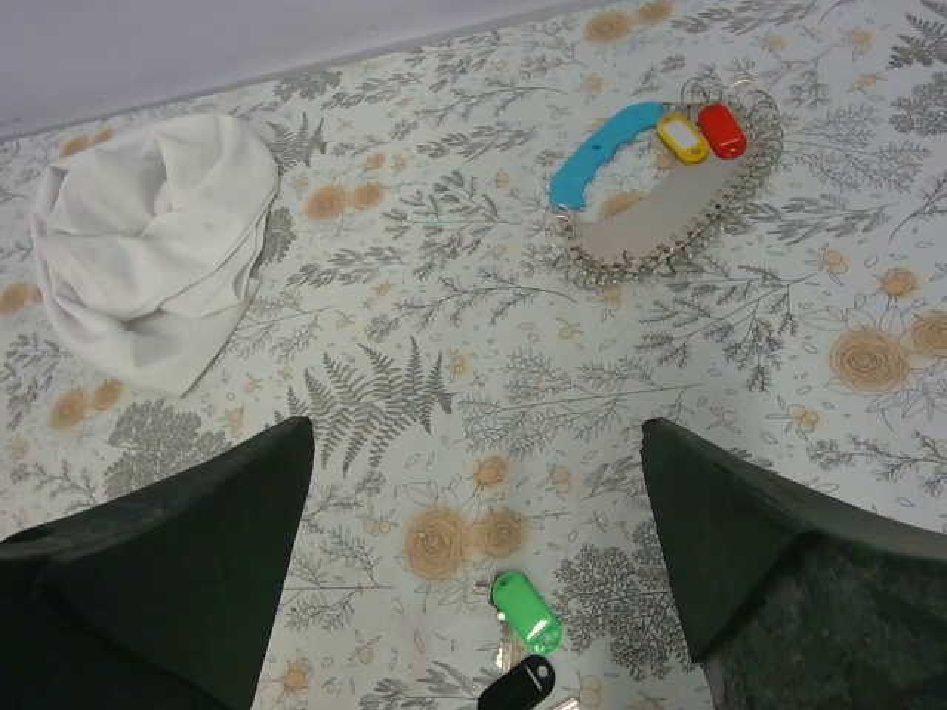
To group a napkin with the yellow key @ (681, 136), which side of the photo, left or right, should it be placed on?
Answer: right
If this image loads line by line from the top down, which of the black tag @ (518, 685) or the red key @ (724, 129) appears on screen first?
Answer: the red key
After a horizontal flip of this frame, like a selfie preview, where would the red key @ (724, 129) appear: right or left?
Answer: left
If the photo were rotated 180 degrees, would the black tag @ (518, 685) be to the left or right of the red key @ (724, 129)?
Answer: right
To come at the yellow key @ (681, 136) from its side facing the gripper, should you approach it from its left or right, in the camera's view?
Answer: left
